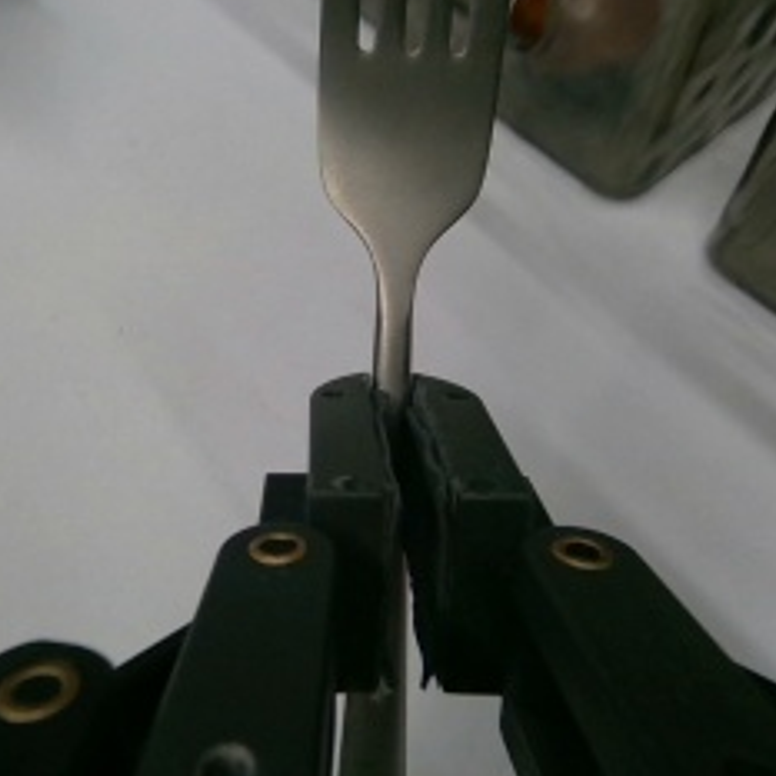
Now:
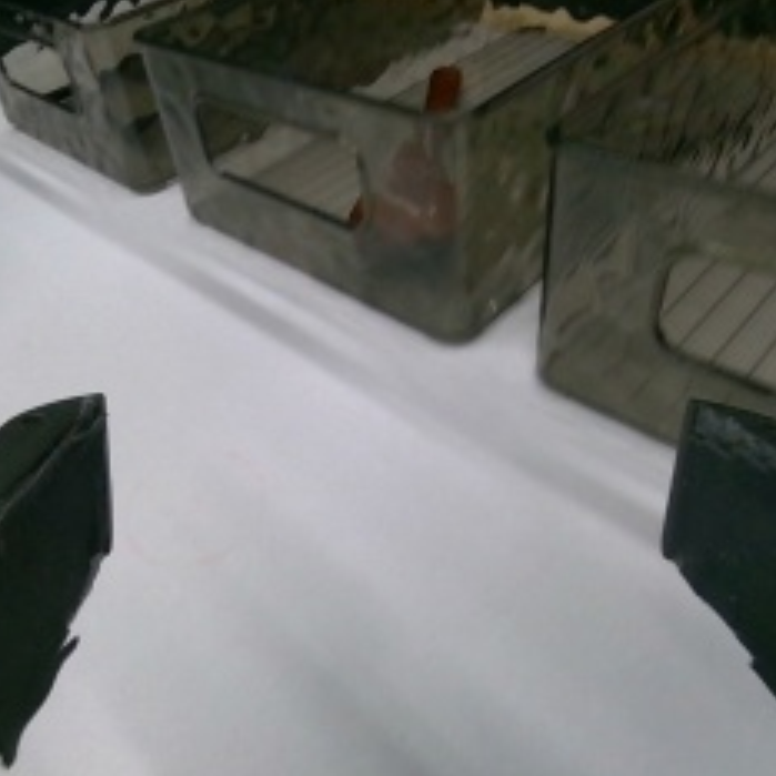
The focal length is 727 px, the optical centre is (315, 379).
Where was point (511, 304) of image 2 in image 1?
[689, 156]
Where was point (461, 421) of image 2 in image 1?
[612, 299]
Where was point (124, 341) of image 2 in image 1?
[238, 151]
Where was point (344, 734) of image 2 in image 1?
hidden
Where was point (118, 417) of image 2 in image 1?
[235, 248]
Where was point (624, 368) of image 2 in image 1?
out of view
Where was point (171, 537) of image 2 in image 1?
[295, 396]
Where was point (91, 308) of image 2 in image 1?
[199, 102]
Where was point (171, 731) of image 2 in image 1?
hidden
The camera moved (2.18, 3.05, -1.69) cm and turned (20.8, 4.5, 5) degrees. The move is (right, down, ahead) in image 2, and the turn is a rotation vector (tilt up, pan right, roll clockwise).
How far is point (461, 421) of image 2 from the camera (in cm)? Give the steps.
Same point in image 1: (612, 299)
Lens distortion: small
Without the rotation = (612, 299) rotated by (-20.8, -4.5, -5) degrees = (556, 542)
Shift in y = 542 - 421 = 121 px
Pixels from centre = 542 - 379 = 163 px
Depth = (focal length * move down - pixels from centre * move ahead) / shift = (727 * 3.05 - 163 * (-1.69)) / 121 = (2217.35 - (-275.47)) / 121 = 2492.82 / 121 = 20.6 cm
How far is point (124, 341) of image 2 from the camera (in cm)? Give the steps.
Same point in image 1: (238, 151)
Lens distortion: small
Without the rotation = (238, 151) rotated by (-20.8, -4.5, -5) degrees = (176, 431)
Shift in y = 431 - 341 = 90 px
Pixels from centre = 431 - 379 = 52 px
Depth = (focal length * move down - pixels from centre * move ahead) / shift = (727 * 3.05 - 52 * (-1.69)) / 90 = (2217.35 - (-87.88)) / 90 = 2305.23 / 90 = 25.6 cm
